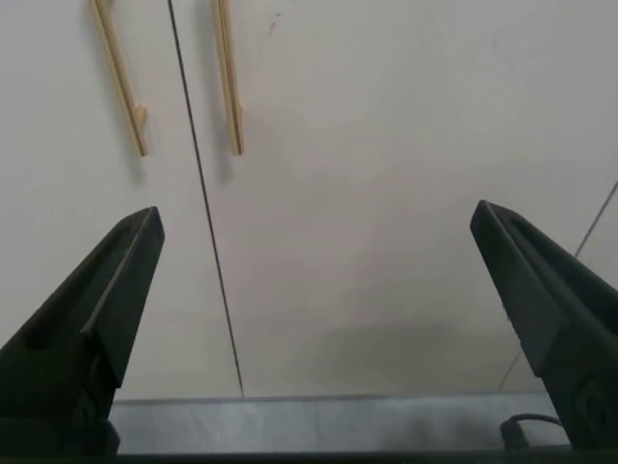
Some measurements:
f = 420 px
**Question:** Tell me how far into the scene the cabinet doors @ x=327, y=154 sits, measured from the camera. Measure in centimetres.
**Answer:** Approx. 37.3 cm

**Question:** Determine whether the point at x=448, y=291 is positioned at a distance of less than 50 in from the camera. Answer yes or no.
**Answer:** Yes

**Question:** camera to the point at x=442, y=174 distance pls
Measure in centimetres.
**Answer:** Approx. 39.8 cm

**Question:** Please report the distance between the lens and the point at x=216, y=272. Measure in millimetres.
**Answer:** Approx. 460 mm

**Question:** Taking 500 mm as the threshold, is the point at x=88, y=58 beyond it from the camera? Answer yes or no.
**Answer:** No

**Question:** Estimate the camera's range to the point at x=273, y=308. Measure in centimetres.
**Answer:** Approx. 51.2 cm

